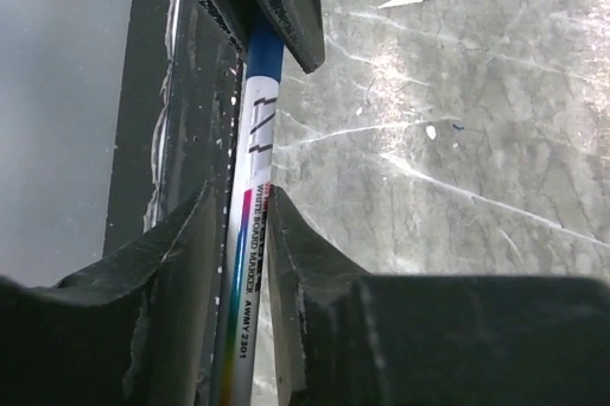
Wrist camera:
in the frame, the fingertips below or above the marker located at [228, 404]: above
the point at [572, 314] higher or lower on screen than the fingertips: lower
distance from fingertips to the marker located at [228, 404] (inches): 2
